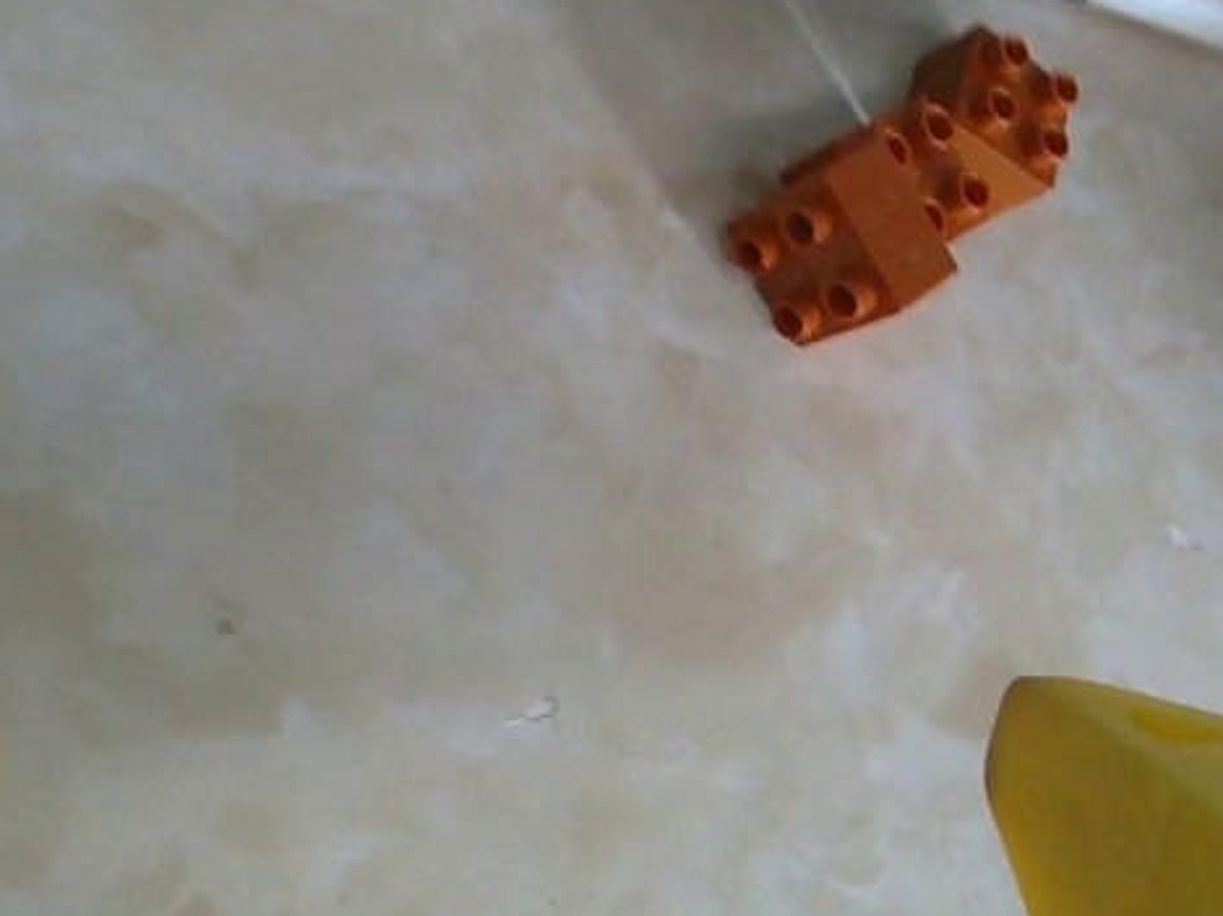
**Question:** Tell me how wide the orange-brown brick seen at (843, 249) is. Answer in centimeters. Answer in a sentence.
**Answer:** From the image, the width of the orange-brown brick seen at (843, 249) is estimated at 3.6 cm.

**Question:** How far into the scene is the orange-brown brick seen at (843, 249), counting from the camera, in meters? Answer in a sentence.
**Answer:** From where the picture was taken, the orange-brown brick seen at (843, 249) is about 0.197 m away.

